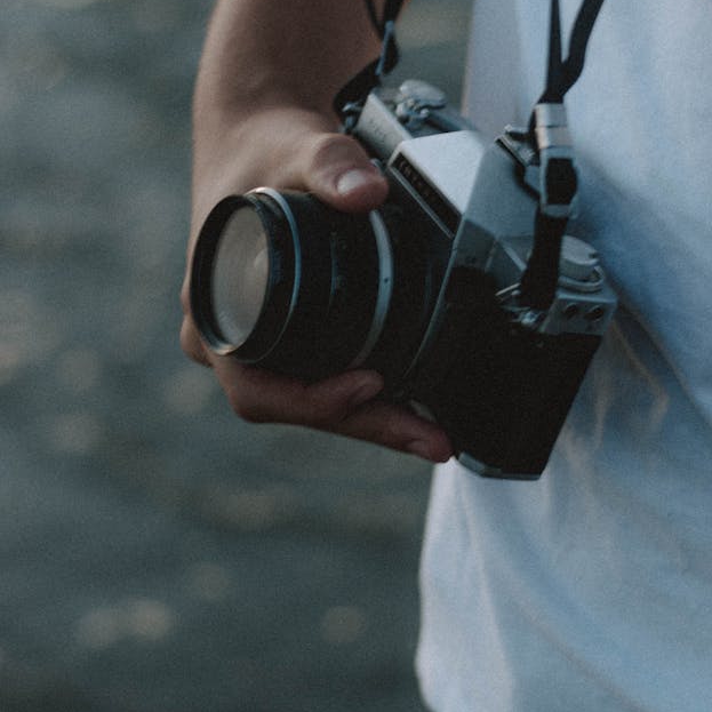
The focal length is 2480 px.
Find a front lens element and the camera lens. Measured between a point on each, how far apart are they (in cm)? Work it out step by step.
Front lens element: at (240, 276), depth: about 87.4 cm
Camera lens: at (295, 282), depth: about 84.9 cm
Offset across the image: about 2.1 cm
Depth offset = 87.4 - 84.9 = 2.5 cm
Distance = sqrt(offset across the image^2 + depth offset^2) = sqrt(2.1^2 + 2.5^2) = 3.3 cm
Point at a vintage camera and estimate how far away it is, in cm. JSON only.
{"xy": [415, 286], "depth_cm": 87.0}
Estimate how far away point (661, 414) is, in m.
0.77
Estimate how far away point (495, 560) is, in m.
0.83
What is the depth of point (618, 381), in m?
0.80
